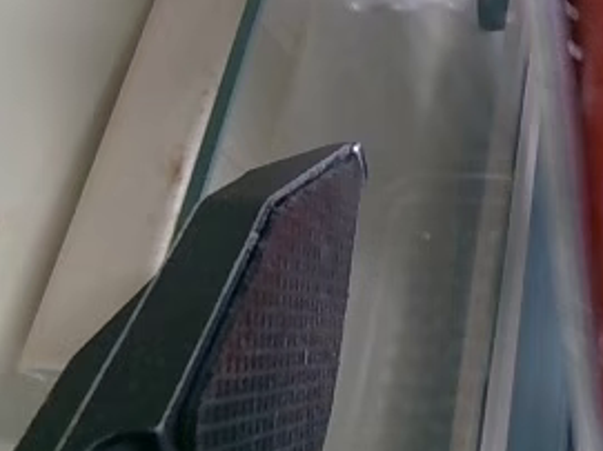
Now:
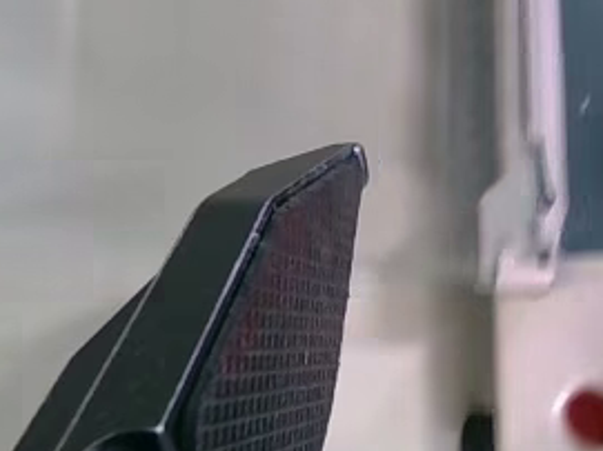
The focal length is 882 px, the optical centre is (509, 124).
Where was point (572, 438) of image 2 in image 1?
out of view
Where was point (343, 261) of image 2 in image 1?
on the gripper
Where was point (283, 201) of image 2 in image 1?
on the gripper
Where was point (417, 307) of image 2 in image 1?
out of view
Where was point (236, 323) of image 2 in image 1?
on the gripper
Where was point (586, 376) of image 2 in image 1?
out of view
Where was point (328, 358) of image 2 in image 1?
on the gripper
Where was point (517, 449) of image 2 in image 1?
out of view
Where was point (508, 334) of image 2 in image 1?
out of view
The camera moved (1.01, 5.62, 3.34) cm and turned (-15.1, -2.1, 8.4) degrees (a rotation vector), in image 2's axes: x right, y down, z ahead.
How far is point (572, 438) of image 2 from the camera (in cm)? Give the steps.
Match in image 1: out of view, so can't triangulate
Depth ≈ 19.2 cm
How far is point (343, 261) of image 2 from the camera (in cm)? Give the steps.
Match in image 1: it moves with the camera, so can't triangulate
Depth ≈ 9.4 cm
